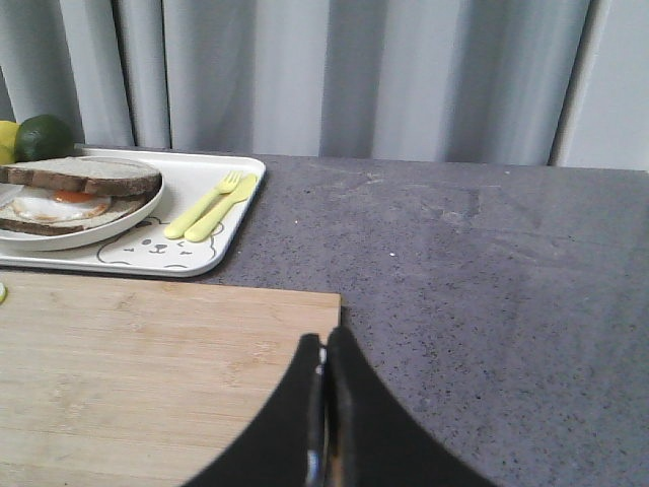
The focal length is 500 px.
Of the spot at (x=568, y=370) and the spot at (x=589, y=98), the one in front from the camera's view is the spot at (x=568, y=370).
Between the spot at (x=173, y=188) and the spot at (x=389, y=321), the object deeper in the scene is the spot at (x=173, y=188).
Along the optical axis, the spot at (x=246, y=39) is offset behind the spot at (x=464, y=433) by 38.2 cm.
